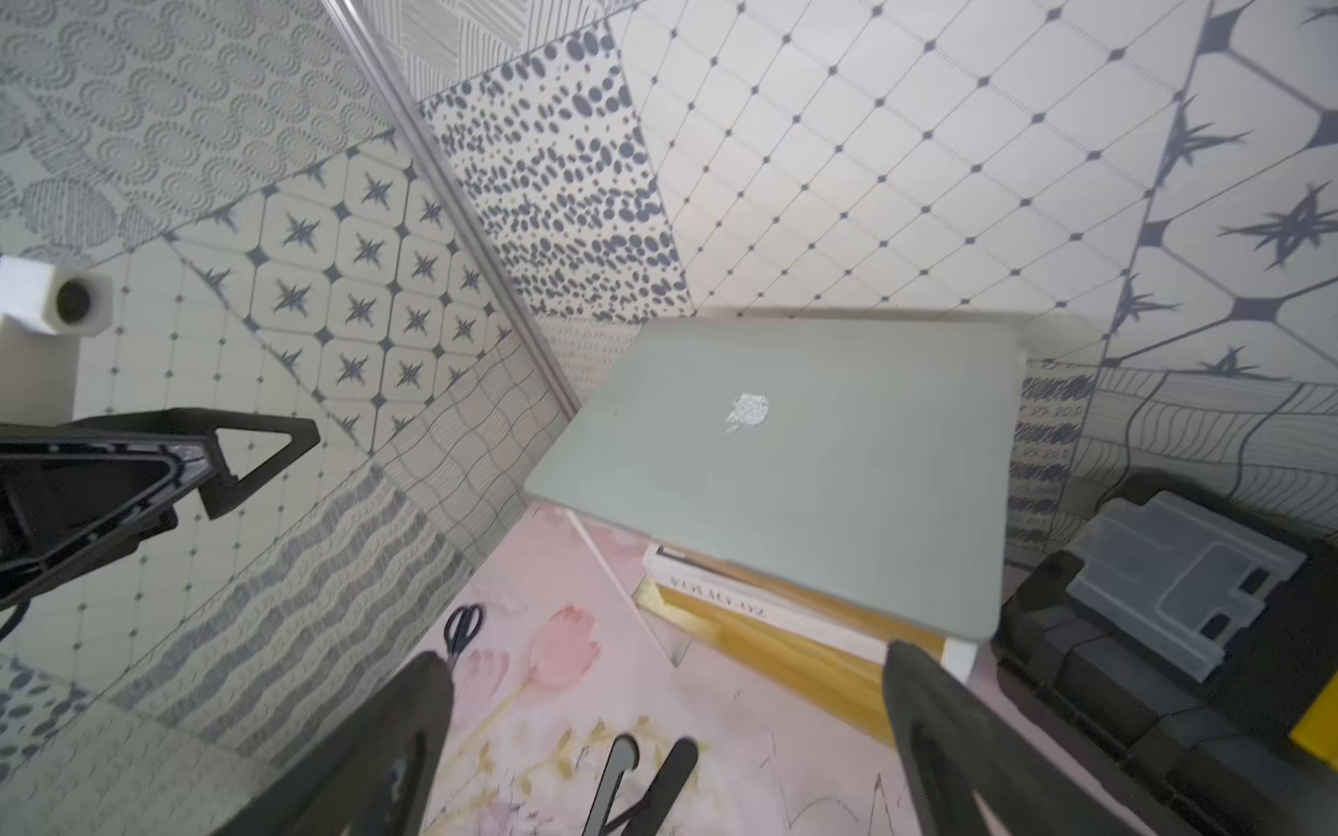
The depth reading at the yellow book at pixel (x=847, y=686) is 15.1 in.
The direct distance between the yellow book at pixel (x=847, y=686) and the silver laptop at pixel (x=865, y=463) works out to 8.4 in.
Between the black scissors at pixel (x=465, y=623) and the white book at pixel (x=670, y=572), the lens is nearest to the white book.
